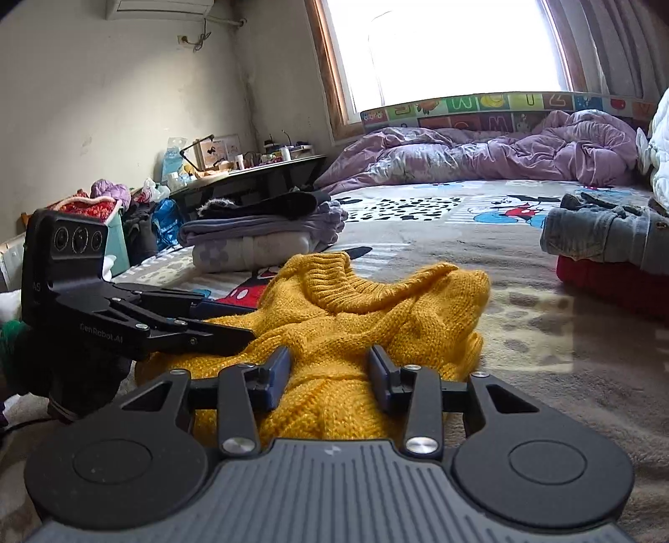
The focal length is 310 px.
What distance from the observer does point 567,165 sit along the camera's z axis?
0.899 meters

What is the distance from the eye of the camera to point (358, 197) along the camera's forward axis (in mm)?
1078

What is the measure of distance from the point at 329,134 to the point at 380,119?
1.392ft

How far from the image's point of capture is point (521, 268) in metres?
0.311

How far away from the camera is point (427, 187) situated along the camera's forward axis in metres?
1.089

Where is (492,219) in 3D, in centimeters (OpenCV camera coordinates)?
(31.0, -12.0, 53.2)

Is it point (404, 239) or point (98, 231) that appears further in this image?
point (404, 239)

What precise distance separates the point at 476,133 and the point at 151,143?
195.5 centimetres

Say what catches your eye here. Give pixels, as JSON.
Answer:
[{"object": "cluttered table", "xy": [250, 166]}]

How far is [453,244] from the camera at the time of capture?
0.415 metres

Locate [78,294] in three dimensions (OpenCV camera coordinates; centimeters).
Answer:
(-18.4, 0.8, 17.2)

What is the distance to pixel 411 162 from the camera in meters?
1.307

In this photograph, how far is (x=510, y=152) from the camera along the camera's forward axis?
1.065m

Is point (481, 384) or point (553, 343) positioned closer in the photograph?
point (481, 384)

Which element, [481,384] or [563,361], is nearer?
[481,384]

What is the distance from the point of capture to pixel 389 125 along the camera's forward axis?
163.7 centimetres

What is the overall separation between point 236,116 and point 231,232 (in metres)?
2.141

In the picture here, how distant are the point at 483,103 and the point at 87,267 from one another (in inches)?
68.33
